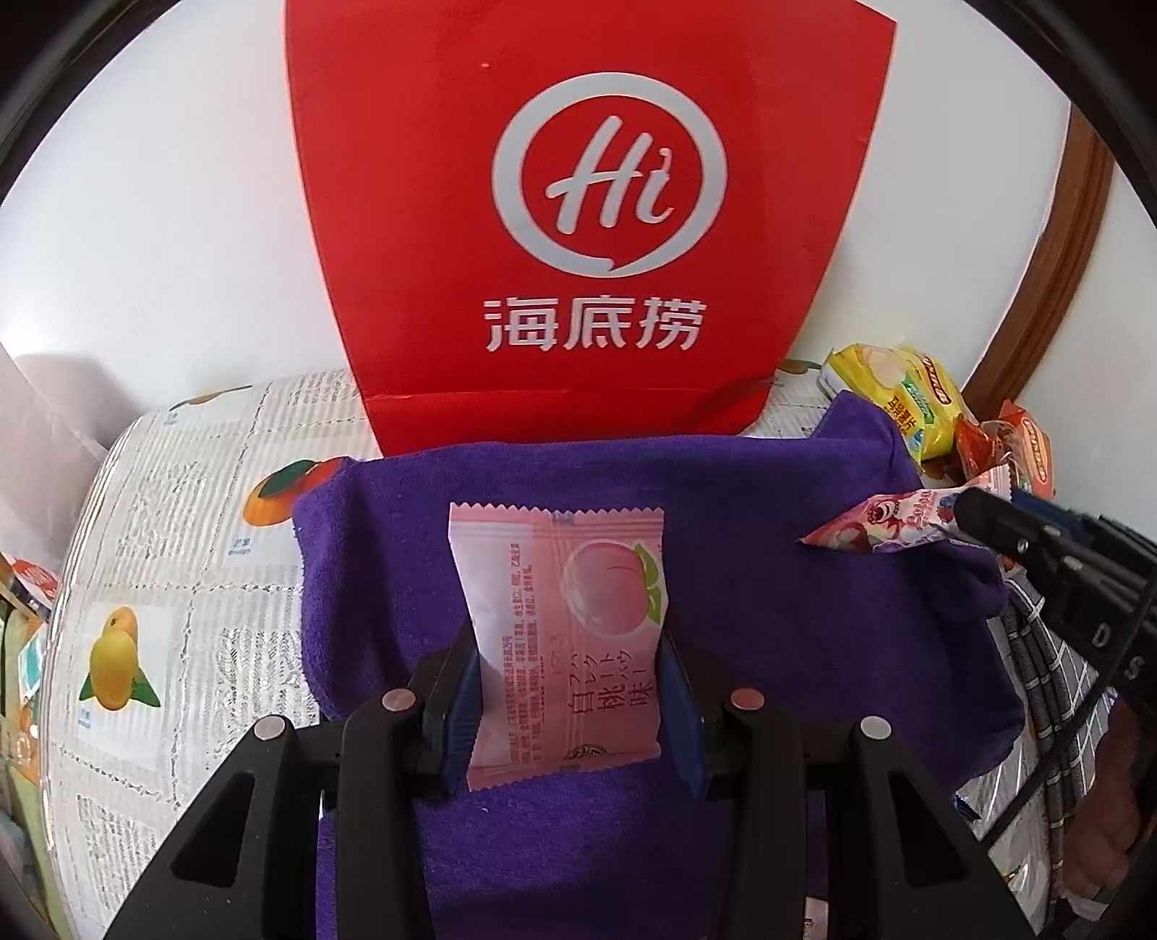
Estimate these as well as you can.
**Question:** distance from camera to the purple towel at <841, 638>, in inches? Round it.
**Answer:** 8

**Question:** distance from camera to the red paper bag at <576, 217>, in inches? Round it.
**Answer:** 5

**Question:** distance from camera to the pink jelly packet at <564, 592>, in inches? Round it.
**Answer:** 4

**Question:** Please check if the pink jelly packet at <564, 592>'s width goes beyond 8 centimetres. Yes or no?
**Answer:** No.

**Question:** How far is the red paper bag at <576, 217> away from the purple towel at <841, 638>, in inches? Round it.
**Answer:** 9

